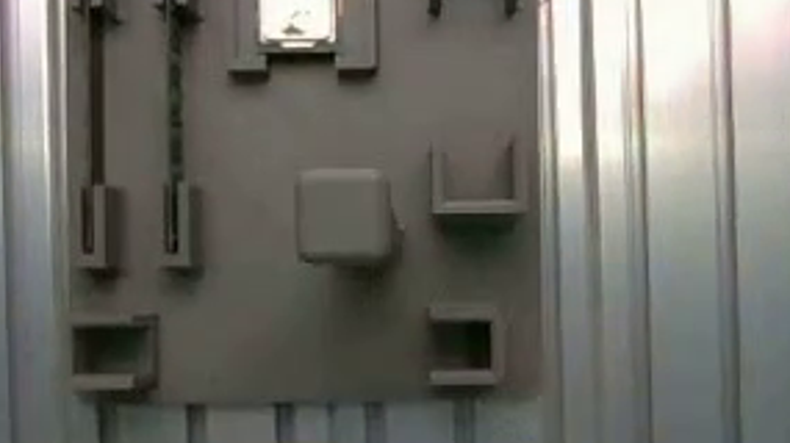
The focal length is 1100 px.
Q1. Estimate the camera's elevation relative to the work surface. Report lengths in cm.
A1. 48.6

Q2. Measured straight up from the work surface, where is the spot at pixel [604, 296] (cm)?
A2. 0.0

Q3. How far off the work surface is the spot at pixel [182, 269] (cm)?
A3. 1.7

